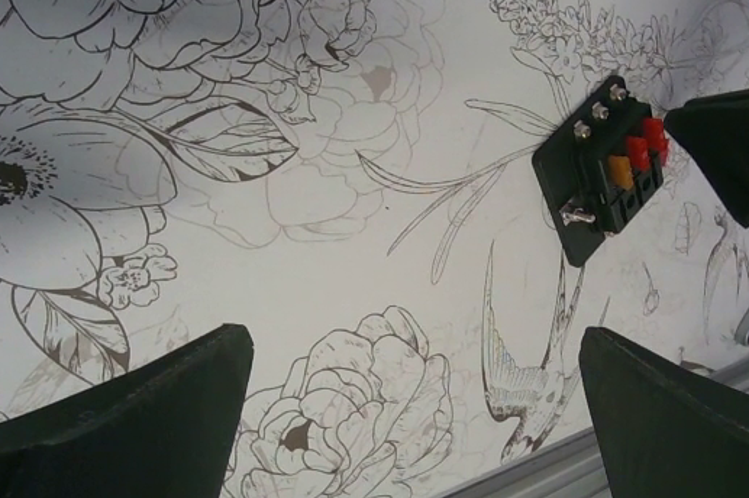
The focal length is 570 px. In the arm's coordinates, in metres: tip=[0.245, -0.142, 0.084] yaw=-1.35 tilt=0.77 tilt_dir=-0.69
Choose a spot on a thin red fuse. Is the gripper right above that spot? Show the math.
Thin red fuse: pixel (654, 128)
Where the gripper would land: (269, 243)
Gap right in the image ≈ 0.201 m
Gap up in the image ≈ 0.022 m
Image right, in the arm's axes = (cos(yaw), sin(yaw)) = (cos(-1.35), sin(-1.35)) = (0.219, -0.976)
Image up, in the arm's axes = (-sin(yaw), cos(yaw)) = (0.976, 0.219)
Move = gap right × image right + gap up × image up = 0.201 × (0.219, -0.976) + 0.022 × (0.976, 0.219) = (0.065, -0.191) m
Goal = tip + move = (0.245, -0.142) + (0.065, -0.191) = (0.310, -0.333) m
Length of the move = √(0.065² + (-0.191)²) = 0.202 m
Lined up (within 0.02 m)? 0.202 ≥ 0.02, so no
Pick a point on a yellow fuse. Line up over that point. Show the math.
Yellow fuse: pixel (620, 172)
Where the gripper would land: (269, 243)
Gap right in the image ≈ 0.174 m
Gap up in the image ≈ 0.003 m
Image right, in the arm's axes = (cos(yaw), sin(yaw)) = (cos(-1.35), sin(-1.35)) = (0.219, -0.976)
Image up, in the arm's axes = (-sin(yaw), cos(yaw)) = (0.976, 0.219)
Move = gap right × image right + gap up × image up = 0.174 × (0.219, -0.976) + 0.003 × (0.976, 0.219) = (0.041, -0.169) m
Goal = tip + move = (0.245, -0.142) + (0.041, -0.169) = (0.286, -0.311) m
Length of the move = √(0.041² + (-0.169)²) = 0.174 m
Lined up already (within 0.02 m)? 0.174 ≥ 0.02, so no
